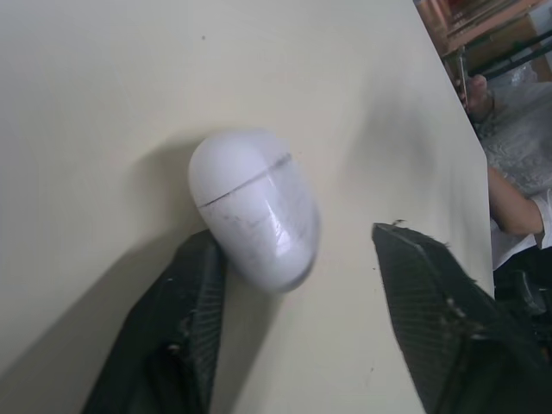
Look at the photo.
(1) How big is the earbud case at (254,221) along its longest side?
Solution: 1.7 in
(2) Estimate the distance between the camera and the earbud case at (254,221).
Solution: 3.2 in
